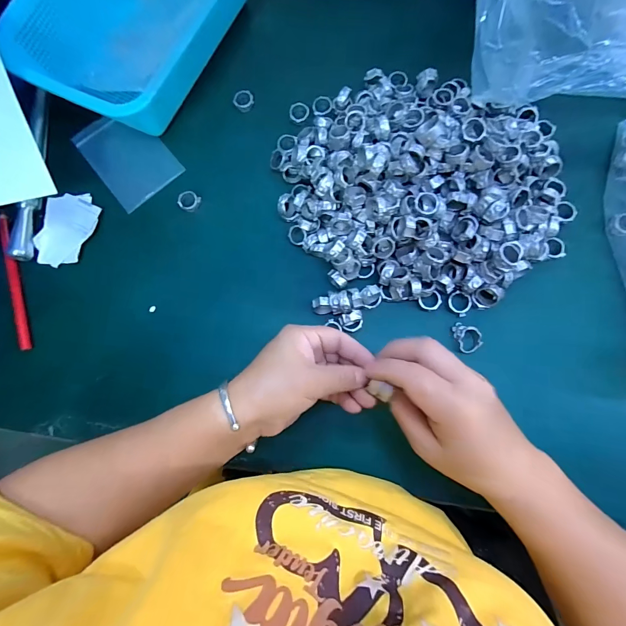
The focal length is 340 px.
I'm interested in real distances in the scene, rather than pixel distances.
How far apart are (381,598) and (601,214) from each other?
1.306 ft

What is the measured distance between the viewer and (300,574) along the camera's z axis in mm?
170

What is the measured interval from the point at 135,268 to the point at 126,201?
77 millimetres

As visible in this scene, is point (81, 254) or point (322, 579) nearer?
point (322, 579)

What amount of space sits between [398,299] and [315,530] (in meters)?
0.209

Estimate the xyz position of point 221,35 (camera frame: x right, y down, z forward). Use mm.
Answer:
(-104, -315, 386)

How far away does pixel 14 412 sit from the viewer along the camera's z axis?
1.134ft

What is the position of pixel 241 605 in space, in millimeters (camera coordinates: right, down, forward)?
(-31, 125, 146)

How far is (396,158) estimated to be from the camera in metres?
0.317

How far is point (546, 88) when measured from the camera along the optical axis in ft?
1.129

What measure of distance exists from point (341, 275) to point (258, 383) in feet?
0.456

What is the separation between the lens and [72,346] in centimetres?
35.9

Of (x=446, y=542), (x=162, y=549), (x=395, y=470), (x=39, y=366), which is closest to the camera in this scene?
(x=162, y=549)

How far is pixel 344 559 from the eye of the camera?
187 mm

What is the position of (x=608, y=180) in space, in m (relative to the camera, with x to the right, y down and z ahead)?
(0.298, -0.133, 0.343)

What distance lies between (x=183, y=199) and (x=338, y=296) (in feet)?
0.657

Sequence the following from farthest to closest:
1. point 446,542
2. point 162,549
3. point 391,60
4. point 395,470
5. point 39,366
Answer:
point 391,60 → point 39,366 → point 395,470 → point 446,542 → point 162,549

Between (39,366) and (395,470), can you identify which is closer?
(395,470)

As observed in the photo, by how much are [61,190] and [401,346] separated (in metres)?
0.408

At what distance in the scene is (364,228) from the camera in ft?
1.097

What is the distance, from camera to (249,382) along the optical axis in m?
0.248

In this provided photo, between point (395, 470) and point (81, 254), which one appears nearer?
point (395, 470)

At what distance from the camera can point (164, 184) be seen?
37.8cm
